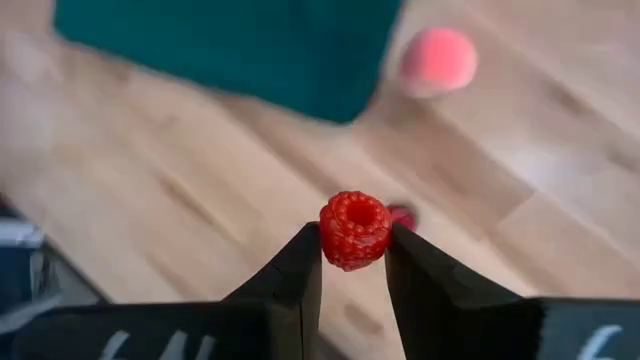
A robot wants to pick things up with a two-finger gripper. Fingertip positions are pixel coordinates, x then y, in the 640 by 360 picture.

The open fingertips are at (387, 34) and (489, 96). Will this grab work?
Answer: Yes

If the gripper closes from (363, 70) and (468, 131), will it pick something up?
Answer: No

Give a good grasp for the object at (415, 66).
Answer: [[412, 12], [453, 111]]

